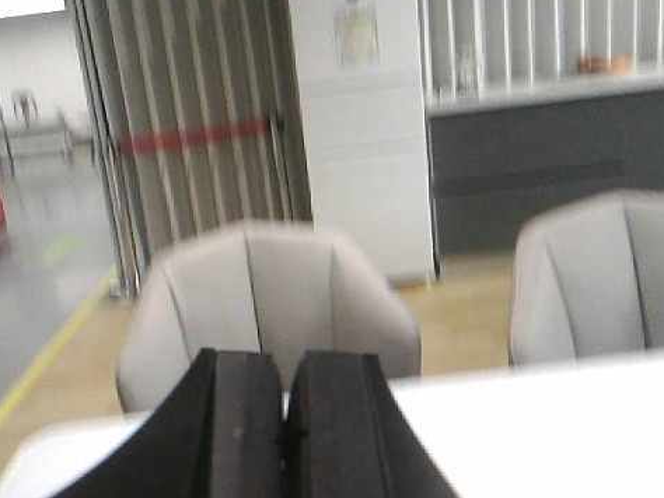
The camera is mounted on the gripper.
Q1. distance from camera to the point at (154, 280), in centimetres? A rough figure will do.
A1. around 117 cm

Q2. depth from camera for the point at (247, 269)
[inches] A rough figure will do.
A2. around 48 in

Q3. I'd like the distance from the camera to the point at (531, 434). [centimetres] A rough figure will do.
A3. around 80 cm

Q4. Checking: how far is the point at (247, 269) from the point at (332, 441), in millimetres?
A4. around 1142 mm

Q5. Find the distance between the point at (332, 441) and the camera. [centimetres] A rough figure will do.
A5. around 9 cm

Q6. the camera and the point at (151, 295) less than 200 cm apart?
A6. yes

